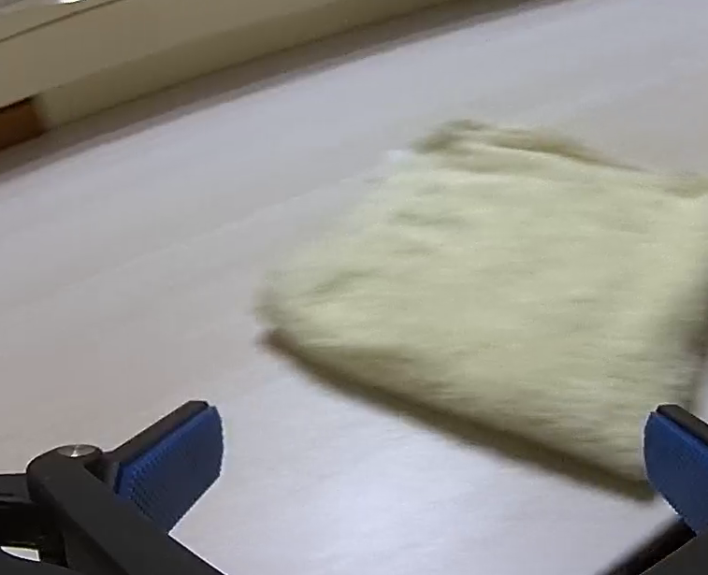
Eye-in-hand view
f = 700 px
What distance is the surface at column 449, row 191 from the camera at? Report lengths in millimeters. 273 mm
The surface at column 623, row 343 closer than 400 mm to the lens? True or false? true
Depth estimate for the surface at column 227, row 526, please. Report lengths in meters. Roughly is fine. 0.19 m
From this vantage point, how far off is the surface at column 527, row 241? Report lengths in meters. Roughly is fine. 0.24 m
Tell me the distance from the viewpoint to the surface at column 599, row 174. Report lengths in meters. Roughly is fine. 0.27 m
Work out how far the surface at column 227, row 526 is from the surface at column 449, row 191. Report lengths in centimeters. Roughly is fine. 15 cm
